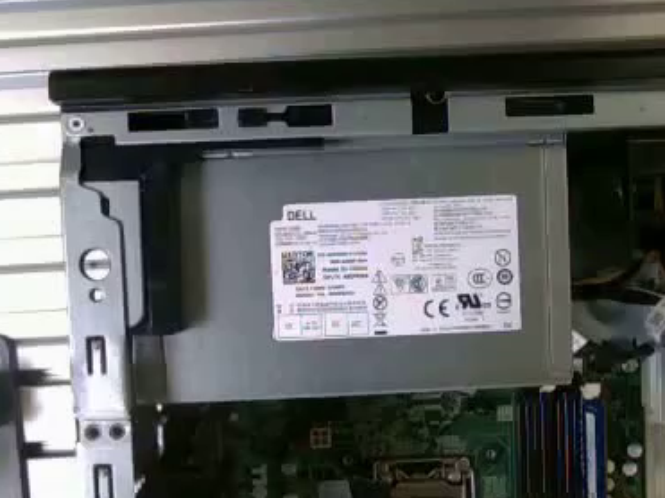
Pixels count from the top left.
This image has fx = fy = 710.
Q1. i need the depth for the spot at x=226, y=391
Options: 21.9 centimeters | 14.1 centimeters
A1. 21.9 centimeters

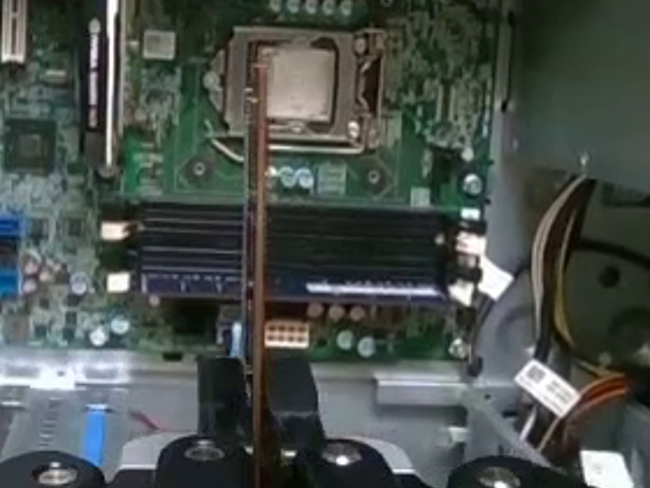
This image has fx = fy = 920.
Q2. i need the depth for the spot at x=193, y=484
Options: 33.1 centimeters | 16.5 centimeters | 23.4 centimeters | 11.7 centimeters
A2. 11.7 centimeters

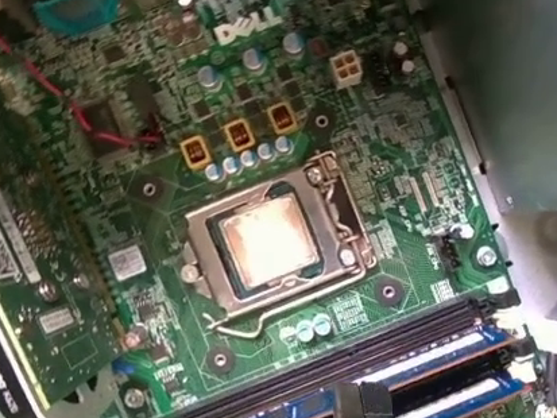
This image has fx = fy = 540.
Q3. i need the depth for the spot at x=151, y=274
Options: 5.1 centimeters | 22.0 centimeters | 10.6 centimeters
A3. 22.0 centimeters

